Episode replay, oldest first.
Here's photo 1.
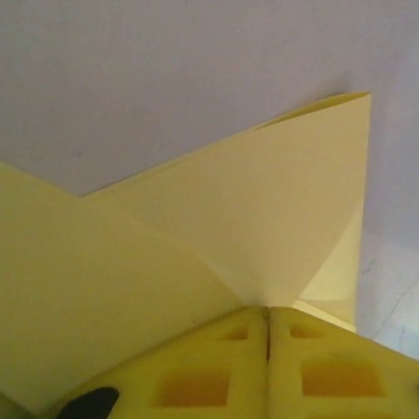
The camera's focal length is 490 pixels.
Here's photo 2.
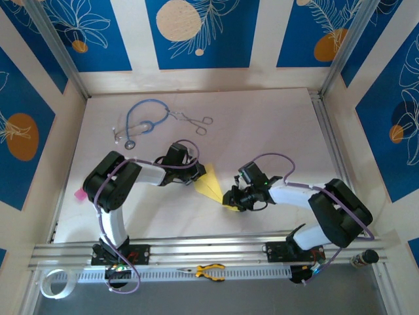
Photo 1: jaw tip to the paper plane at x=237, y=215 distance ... 0.027m
